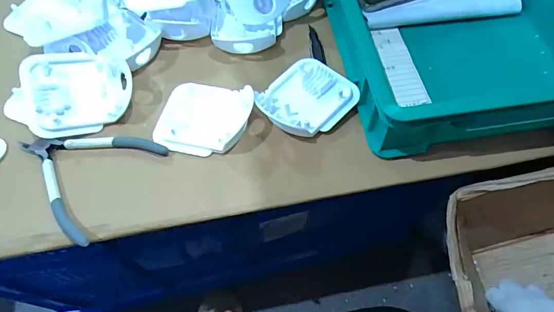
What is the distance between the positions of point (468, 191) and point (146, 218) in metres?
0.332

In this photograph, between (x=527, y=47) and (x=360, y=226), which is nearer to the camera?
(x=527, y=47)

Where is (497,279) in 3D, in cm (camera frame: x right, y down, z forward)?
(33.5, 18.7, 57.4)

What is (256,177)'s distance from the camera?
374 mm

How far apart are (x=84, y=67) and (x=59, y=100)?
1.72 inches

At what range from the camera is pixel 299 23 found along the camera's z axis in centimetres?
48.4

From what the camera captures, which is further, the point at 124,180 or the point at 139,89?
the point at 139,89

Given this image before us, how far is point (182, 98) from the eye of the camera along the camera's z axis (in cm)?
42.0

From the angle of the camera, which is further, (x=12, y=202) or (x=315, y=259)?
(x=315, y=259)

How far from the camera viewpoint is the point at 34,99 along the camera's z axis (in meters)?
0.379

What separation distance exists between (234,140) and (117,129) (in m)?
0.132

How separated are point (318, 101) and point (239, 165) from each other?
0.362 feet

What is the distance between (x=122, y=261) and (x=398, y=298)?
55.1 cm

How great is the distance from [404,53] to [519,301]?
358mm

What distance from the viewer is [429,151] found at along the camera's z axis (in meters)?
0.387

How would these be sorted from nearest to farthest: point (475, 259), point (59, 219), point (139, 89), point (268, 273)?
1. point (59, 219)
2. point (139, 89)
3. point (475, 259)
4. point (268, 273)

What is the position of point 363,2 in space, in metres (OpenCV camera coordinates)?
(0.108, -0.193, 0.474)

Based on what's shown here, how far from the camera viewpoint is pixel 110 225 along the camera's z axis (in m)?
0.359

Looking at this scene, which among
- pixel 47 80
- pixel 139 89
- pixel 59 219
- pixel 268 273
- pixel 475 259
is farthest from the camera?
pixel 268 273

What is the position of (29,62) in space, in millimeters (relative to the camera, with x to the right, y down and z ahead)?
(-247, -93, 376)

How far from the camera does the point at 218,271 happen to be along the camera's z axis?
0.673 metres

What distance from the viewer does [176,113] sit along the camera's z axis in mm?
410

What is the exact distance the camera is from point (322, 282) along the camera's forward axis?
0.796 m
